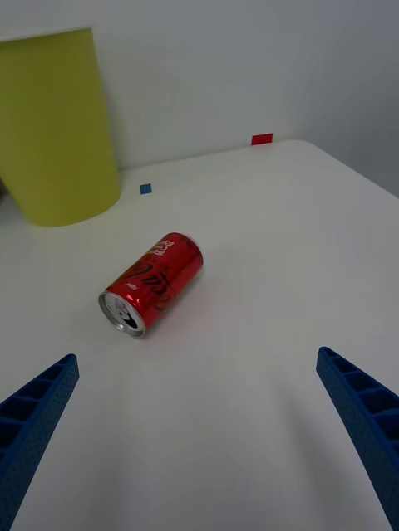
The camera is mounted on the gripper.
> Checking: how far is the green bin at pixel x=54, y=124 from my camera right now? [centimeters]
39.2 centimeters
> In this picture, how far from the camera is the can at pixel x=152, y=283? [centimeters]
28.7 centimeters
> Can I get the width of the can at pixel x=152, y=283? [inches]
2.0 inches
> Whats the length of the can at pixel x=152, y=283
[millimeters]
112 millimeters
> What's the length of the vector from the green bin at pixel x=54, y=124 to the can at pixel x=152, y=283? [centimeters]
25.3 centimeters
